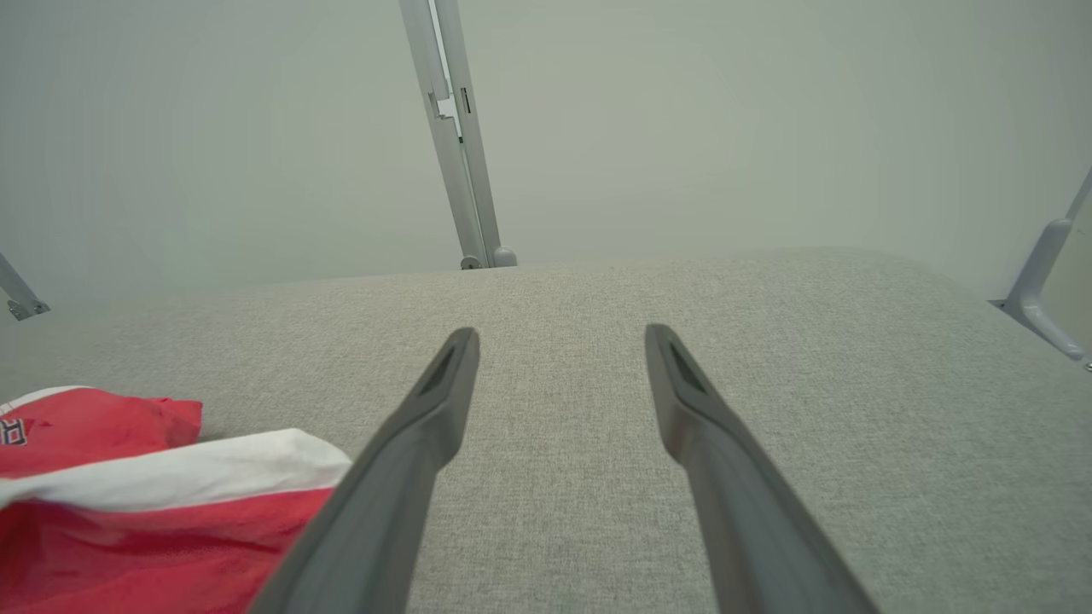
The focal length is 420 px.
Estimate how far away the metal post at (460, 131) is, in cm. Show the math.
Real span ~ 7.2 cm
Endpoints: (433, 138), (478, 127)
Apparent span = sqrt((478 - 433)**2 + (138 - 127)**2) = 46 px
Distance from the camera = focal length * real span / apparent span = 420 * 7.2 / 46 = 65.7 cm
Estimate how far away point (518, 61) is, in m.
0.587
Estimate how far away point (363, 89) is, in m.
0.604
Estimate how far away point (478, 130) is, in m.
0.641
